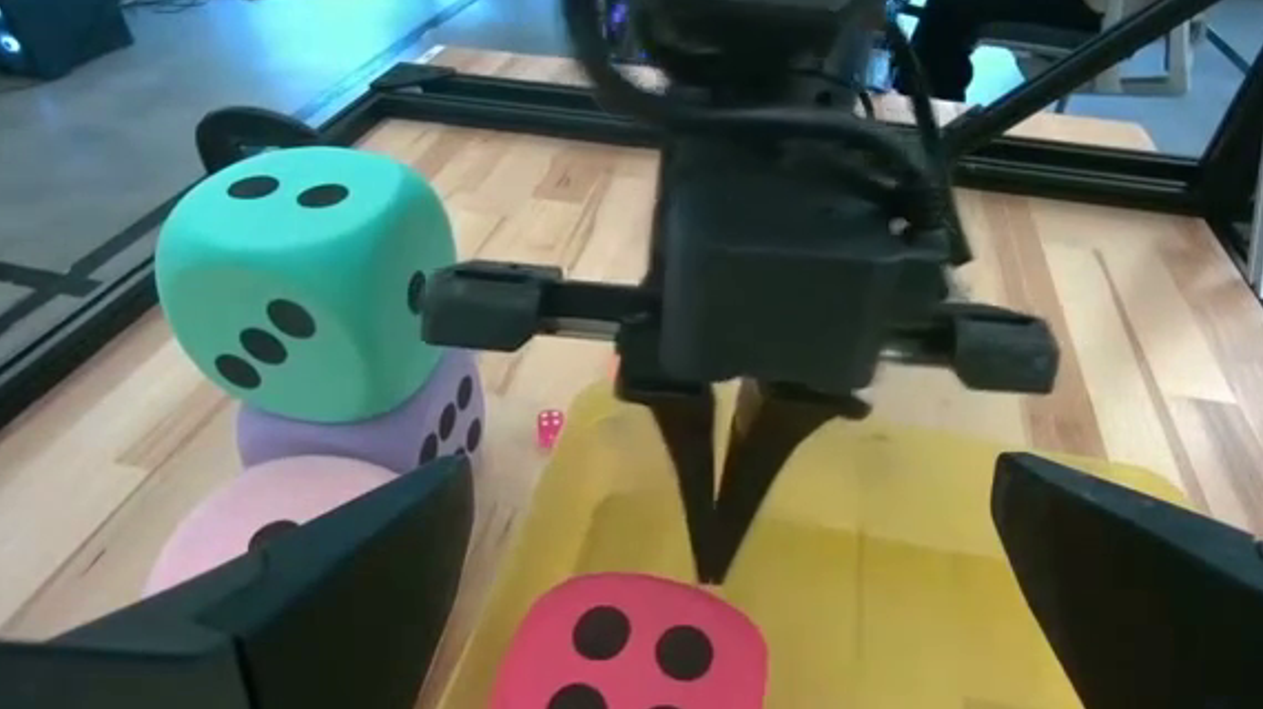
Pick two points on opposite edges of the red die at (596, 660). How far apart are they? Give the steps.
Physical size ≈ 8.1 cm
Endpoints: (504, 660), (767, 660)
Apparent size = 767 − 504 = 263 px
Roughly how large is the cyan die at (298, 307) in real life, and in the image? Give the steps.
Physical size ≈ 10.5 cm
Endpoints: (285, 415), (318, 147)
Apparent size = √((318 − 285)² + (415 − 147)²) = 270 px
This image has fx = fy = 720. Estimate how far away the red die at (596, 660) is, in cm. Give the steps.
Depth = focal length × physical size / apparent size = 720 × 8.1 / 263 = 22.2 cm
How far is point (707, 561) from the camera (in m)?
0.239
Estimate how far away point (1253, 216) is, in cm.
53.0
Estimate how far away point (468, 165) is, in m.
0.610
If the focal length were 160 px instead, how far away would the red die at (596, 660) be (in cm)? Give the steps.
Depth = focal length × physical size / apparent size = 160 × 8.1 / 263 = 4.9 cm
